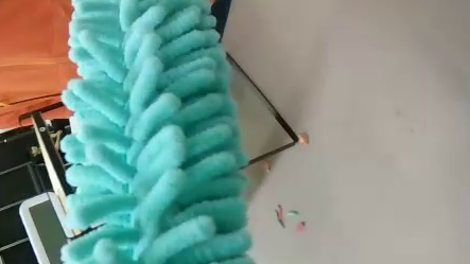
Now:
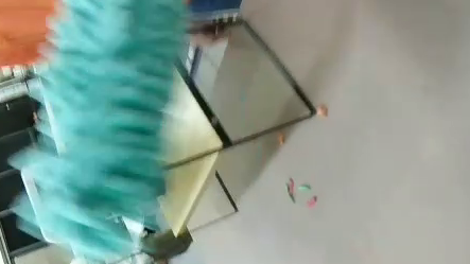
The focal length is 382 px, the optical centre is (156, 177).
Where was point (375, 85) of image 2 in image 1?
[351, 111]
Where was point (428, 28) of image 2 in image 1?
[397, 52]
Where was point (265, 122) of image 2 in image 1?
[252, 152]
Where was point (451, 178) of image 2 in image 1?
[429, 195]
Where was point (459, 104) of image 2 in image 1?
[432, 123]
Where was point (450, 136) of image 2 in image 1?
[425, 155]
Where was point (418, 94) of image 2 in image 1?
[392, 117]
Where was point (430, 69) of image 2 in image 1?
[402, 92]
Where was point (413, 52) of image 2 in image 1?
[385, 77]
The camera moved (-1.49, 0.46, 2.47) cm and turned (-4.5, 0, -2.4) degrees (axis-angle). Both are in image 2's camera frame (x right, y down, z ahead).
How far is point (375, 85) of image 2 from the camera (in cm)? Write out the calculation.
Same point in image 1: (351, 111)
Lens distortion: too large to triangulate
Depth ≈ 39.2 cm
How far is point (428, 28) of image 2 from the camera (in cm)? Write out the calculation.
Same point in image 1: (397, 52)
Lens distortion: too large to triangulate
Depth ≈ 29.2 cm
